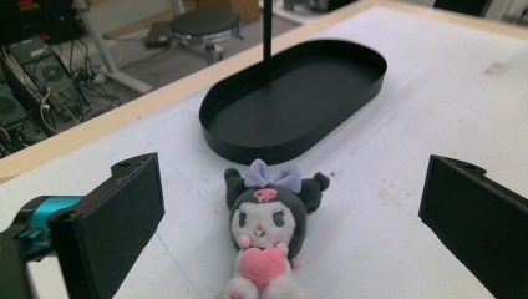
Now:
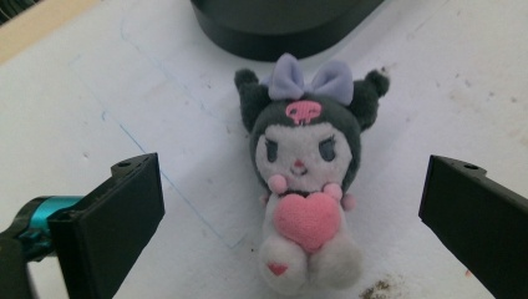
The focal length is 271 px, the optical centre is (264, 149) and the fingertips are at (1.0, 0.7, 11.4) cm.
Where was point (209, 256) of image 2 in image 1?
out of view
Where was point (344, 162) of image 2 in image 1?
[289, 228]
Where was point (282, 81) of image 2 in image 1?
[253, 175]
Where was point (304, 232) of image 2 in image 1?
[257, 271]
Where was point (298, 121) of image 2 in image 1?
[261, 200]
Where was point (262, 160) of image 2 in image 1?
[235, 225]
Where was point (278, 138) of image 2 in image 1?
[247, 211]
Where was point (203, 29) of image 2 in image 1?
[207, 142]
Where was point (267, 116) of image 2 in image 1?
[241, 197]
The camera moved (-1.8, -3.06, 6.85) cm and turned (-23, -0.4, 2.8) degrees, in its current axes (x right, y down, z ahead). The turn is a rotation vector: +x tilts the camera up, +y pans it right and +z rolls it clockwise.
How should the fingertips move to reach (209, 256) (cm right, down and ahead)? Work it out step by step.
In image 1: out of view, so can't triangulate
Depth by eye: about 16.4 cm
Right of the camera = (x - centre x) * depth / focal length = (209 - 264) * 16.4 / 271 = -3.3 cm
Down from the camera = (y - centre y) * depth / focal length = (256 - 149) * 16.4 / 271 = 6.5 cm
From the fingertips = (right, down, depth) - fingertips = (-3.3, 6.5, 16.4) - (1.0, 0.7, 11.4) = (-4.3, 5.8, 5.0) cm
Between the fingers? no
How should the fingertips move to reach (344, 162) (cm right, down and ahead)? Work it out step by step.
In image 1: (289, 228)
Lens distortion: small
Corrected for the turn = (289, 228) rotated by (23, 0.4, -2.8) degrees = (291, 116)
Shift in x = 291 - 344 = -53 px
Pixels from centre = 291 - 264 = 27 px
Depth = (focal length * move right - pixels from centre * move ahead) / shift = (271 * (-1.8) - 27 * 6.85) / (-53) = (-487.8 - 184.95) / (-53) = -672.75 / (-53) = 12.7 cm
Right of the camera = (x - centre x) * depth / focal length = (344 - 264) * 12.7 / 271 = 3.7 cm
Down from the camera = (y - centre y) * depth / focal length = (162 - 149) * 12.7 / 271 = 0.6 cm
From the fingertips = (right, down, depth) - fingertips = (3.7, 0.6, 12.7) - (1.0, 0.7, 11.4) = (2.7, -0.1, 1.3) cm
Between the fingers? maybe
